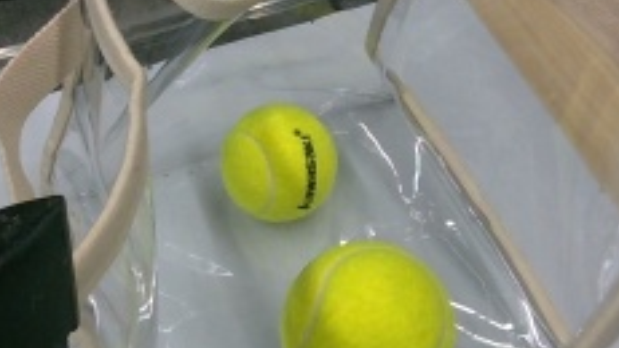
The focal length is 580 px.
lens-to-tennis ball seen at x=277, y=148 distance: 310mm
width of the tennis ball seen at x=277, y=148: 62mm
